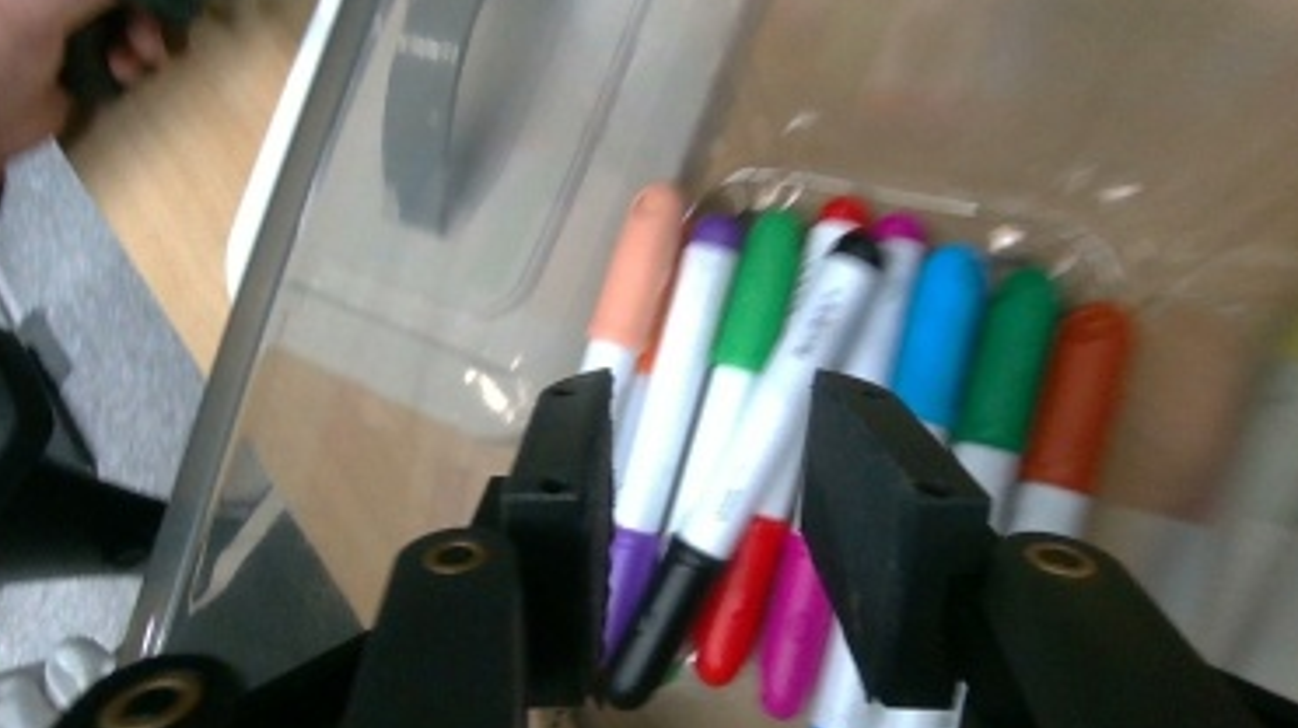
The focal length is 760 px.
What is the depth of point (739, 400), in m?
0.208
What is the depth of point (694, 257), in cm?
20.9
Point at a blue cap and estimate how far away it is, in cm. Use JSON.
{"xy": [949, 302], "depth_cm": 19.0}
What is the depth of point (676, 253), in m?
0.211
